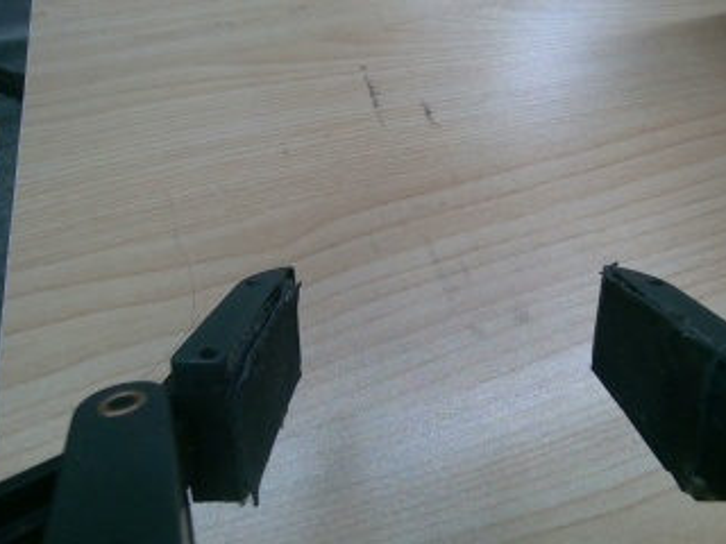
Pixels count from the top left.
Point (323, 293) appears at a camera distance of 18.9 cm.
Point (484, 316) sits 18.6 cm from the camera.
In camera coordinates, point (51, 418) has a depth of 15.8 cm.
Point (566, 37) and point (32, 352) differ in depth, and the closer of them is point (32, 352).
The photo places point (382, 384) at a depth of 17.3 cm.
